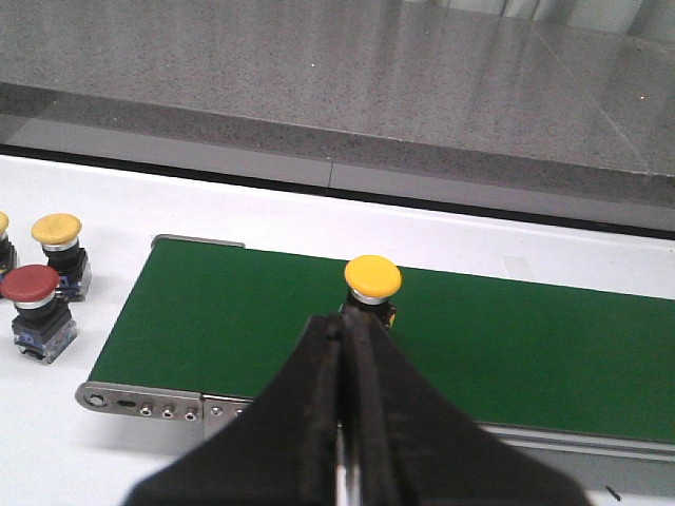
From the camera's point of view, how much farther is the point at x=305, y=235 than the point at x=415, y=291? In millimetres, please. Return JSON.
=> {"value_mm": 148}
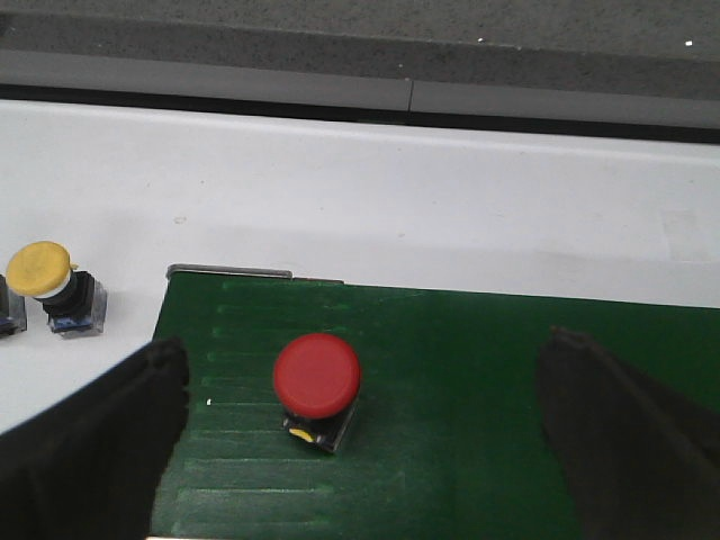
From the camera's point of view, how much farther is the point at x=407, y=132 than the point at x=172, y=371? In millimetres, please. Return JSON.
=> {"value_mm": 396}
